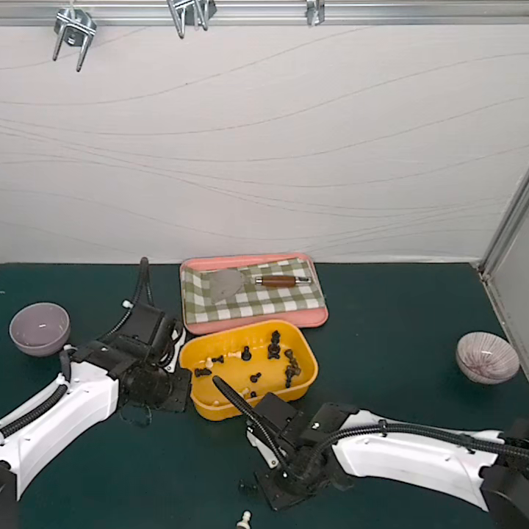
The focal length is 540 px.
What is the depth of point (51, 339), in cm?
102.4
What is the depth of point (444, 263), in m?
1.263
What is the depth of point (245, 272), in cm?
121.4
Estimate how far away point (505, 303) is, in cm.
124.1
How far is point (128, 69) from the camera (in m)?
0.907
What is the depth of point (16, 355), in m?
1.041
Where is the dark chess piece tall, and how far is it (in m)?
(292, 368), 1.051 m
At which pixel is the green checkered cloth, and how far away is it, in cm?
(248, 300), 117.0 cm
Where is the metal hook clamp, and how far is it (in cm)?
(315, 9), 79.1 cm
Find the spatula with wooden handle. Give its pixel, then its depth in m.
(223, 283), 1.192 m
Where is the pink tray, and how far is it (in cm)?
(217, 294), 117.6 cm
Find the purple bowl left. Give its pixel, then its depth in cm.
(41, 328), 107.8 cm
